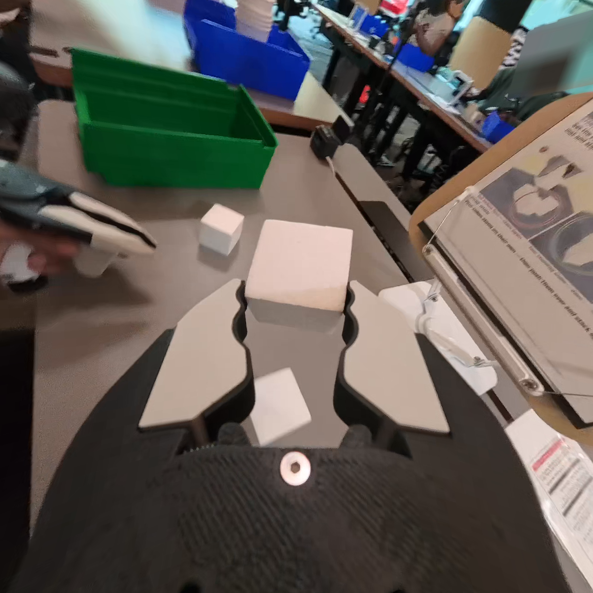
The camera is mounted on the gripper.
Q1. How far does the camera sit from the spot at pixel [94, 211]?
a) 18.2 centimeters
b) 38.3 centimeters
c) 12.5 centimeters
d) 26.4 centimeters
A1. d

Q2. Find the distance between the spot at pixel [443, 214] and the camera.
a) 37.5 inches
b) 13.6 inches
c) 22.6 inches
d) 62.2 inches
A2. b

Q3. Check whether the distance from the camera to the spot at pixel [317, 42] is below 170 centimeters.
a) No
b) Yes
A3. a

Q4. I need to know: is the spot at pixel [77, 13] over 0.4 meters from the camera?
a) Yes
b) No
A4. a

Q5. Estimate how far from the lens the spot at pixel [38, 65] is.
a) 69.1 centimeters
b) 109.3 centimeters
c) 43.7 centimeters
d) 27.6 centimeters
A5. c

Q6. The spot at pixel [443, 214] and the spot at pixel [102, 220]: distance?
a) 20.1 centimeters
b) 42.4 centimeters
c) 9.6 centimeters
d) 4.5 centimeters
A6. b

